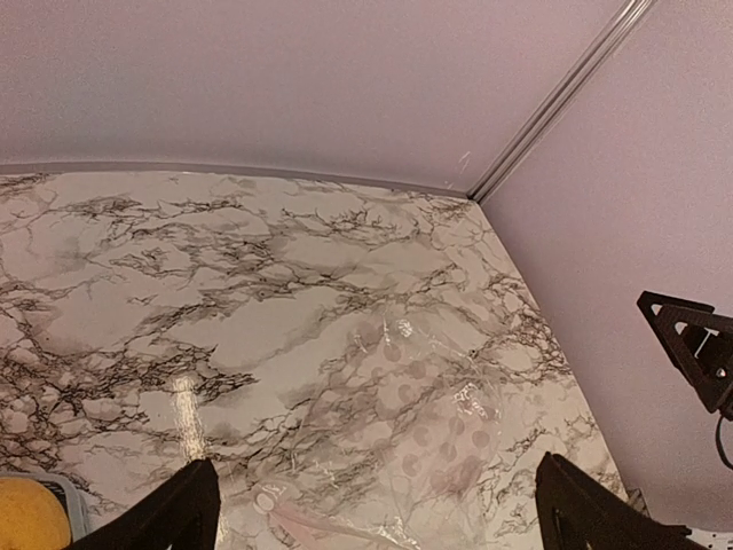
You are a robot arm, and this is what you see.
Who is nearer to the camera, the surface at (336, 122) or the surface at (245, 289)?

surface at (245, 289)

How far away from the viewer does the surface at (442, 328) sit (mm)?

558

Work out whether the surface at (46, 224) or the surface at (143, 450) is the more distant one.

surface at (46, 224)

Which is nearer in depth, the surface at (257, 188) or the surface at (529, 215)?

surface at (257, 188)

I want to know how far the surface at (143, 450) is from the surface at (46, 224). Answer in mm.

300

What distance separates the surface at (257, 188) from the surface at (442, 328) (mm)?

344

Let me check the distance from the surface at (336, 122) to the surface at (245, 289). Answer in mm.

310

